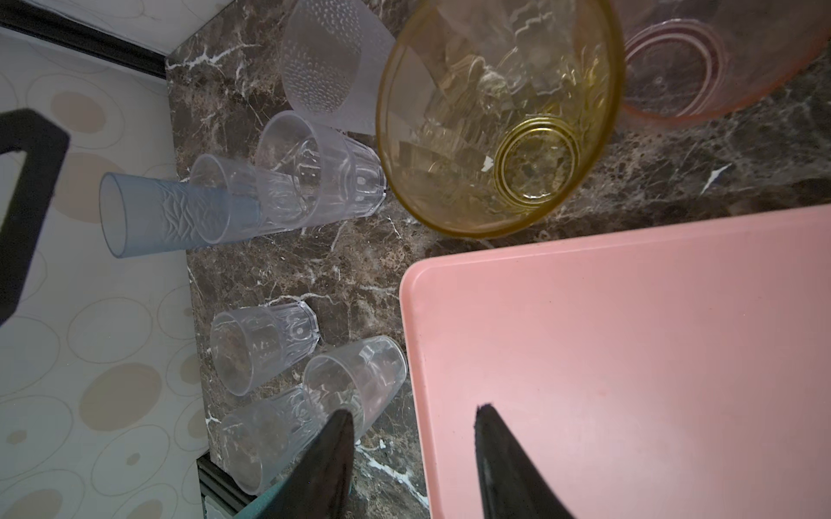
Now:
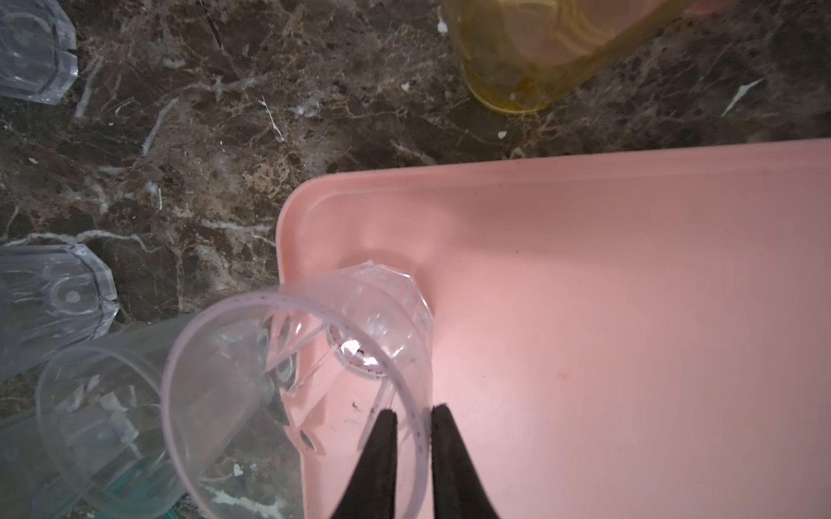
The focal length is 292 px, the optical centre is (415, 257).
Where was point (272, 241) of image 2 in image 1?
[397, 297]
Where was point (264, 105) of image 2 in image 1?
[389, 220]
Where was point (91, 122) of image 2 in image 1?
[308, 236]
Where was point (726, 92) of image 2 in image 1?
[700, 177]
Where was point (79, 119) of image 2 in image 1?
[302, 235]
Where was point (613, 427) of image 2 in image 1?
[652, 439]
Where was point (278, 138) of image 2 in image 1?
[397, 236]
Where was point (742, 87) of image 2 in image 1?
[713, 172]
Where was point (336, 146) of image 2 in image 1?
[429, 239]
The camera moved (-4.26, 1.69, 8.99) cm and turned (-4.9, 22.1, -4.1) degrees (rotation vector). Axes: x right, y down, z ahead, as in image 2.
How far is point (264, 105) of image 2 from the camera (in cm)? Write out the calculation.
Same point in image 1: (389, 220)
Lens distortion: small, but non-square pixels can throw off triangulation
Depth ≈ 16.6 cm
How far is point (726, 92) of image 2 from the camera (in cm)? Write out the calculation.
Same point in image 1: (700, 177)
Lens distortion: small, but non-square pixels can throw off triangulation
Depth ≈ 12.9 cm
